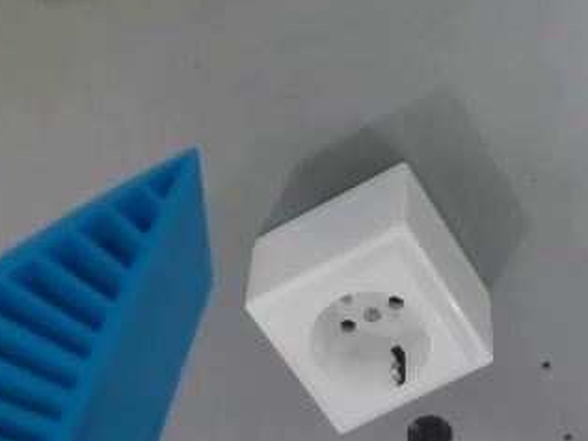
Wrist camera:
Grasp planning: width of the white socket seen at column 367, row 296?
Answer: 7.2 centimetres
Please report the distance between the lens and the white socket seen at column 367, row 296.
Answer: 37.4 centimetres
